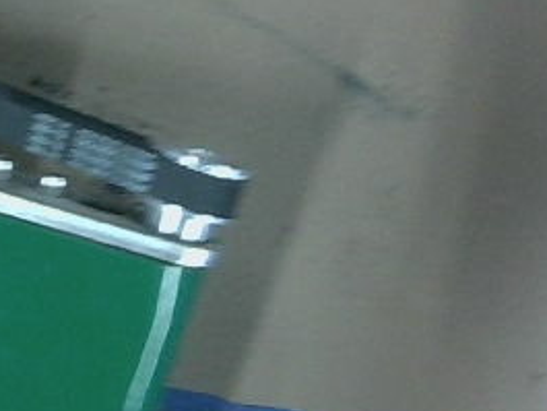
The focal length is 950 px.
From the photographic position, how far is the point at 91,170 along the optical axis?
0.230 meters

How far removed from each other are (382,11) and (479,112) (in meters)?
0.045

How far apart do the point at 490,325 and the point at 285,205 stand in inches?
3.17

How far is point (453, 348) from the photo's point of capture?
32.8 centimetres

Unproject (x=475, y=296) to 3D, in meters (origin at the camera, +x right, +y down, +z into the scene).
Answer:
(0.066, 0.030, 0.325)

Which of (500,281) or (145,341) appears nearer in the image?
(145,341)

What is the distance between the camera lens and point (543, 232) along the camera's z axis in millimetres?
323

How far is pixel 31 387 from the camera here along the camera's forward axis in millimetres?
235

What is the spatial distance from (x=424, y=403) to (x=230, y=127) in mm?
115

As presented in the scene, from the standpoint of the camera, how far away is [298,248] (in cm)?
31.1

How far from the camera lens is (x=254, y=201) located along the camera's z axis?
1.001ft

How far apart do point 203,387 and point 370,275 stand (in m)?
0.066

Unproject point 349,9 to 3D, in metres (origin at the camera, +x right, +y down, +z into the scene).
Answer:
(0.023, -0.060, 0.296)

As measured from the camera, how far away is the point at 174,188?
0.230m

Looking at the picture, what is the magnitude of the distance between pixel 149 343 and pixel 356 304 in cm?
10.0

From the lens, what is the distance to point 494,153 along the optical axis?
1.031 ft

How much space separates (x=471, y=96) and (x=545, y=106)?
0.96 inches

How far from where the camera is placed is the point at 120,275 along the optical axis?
232 millimetres

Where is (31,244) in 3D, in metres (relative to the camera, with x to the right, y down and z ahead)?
(-0.058, 0.010, 0.227)
